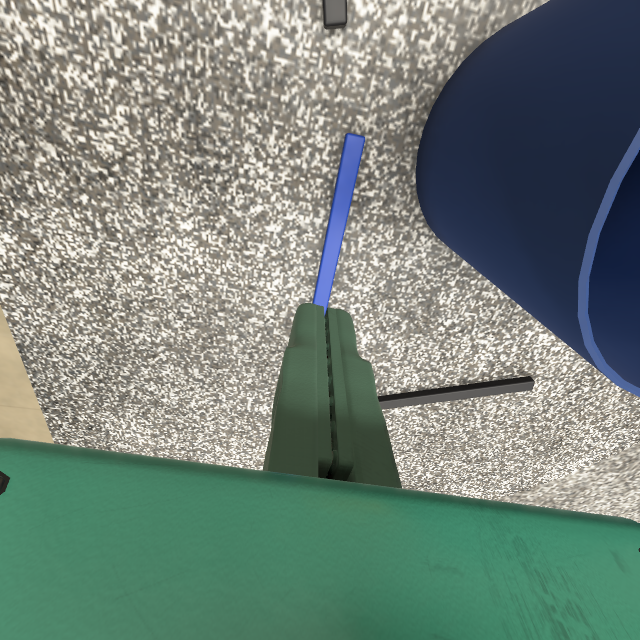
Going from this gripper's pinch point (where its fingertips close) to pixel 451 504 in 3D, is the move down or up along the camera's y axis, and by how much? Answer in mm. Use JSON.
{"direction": "down", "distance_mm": 35}

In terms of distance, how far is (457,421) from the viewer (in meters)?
0.373

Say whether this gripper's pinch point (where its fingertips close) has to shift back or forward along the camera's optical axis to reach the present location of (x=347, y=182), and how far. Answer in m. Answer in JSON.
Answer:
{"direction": "forward", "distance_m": 0.079}

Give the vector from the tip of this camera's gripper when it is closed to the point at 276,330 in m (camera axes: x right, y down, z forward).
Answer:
(-0.042, 0.016, 0.155)

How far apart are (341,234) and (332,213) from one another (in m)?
0.018

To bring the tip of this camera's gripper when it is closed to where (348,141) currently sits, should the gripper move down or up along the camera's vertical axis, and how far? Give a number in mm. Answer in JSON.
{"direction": "up", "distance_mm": 117}

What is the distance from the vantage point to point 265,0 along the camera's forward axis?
0.597 ft

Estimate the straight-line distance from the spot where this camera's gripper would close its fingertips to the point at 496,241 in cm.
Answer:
8.4

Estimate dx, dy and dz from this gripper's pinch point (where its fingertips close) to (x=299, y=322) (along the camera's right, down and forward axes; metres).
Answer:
(-0.007, 0.007, -0.037)

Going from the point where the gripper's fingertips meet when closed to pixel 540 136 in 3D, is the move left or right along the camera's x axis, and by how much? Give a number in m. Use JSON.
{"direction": "right", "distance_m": 0.075}

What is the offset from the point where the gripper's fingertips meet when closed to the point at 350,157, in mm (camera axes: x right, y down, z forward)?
(22, -108, 70)

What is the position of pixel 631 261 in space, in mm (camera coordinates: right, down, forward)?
(203, -38, 201)

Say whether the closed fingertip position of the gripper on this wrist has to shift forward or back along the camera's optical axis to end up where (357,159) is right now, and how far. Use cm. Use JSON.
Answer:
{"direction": "forward", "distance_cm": 7.1}

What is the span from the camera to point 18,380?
142.3 cm

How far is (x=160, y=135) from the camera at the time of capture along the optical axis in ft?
0.709

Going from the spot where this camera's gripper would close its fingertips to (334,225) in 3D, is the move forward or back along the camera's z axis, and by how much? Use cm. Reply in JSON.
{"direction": "forward", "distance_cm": 9.4}

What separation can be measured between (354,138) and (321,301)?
12.7 cm

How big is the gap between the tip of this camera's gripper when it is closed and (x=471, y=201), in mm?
91

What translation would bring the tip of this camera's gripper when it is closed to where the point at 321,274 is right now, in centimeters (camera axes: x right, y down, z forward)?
(0.2, -3.3, 11.5)
